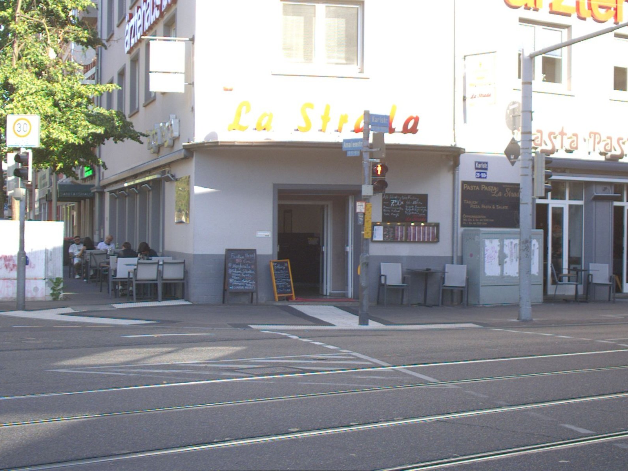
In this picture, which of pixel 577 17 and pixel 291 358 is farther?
pixel 577 17

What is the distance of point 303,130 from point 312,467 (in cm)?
1954

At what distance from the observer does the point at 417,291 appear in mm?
28288

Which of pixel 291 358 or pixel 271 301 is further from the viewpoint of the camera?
pixel 271 301

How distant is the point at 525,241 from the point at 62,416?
64.8ft

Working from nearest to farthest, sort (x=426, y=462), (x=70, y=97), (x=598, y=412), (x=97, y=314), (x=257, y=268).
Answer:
1. (x=426, y=462)
2. (x=598, y=412)
3. (x=97, y=314)
4. (x=257, y=268)
5. (x=70, y=97)

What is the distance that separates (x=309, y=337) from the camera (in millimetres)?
19917

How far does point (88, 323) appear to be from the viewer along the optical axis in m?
22.7

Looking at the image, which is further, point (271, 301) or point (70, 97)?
point (70, 97)

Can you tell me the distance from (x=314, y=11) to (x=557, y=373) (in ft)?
56.4

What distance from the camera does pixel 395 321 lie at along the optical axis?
80.3ft

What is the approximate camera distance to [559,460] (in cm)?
893

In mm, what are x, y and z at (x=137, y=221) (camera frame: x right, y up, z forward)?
(-5002, 380, 38123)

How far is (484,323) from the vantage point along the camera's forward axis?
24719 mm

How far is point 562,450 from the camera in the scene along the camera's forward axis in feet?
31.0

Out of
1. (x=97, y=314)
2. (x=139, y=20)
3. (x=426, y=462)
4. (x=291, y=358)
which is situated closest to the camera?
(x=426, y=462)

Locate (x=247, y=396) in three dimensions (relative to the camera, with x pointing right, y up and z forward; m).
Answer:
(-0.59, -1.42, 11.99)

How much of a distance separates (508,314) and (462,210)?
290cm

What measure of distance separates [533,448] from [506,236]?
19443 millimetres

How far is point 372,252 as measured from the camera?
28.1m

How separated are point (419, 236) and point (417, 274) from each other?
796 millimetres

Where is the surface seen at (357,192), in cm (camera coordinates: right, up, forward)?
(92, 88, 2817)

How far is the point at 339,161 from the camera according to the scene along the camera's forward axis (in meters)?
27.9
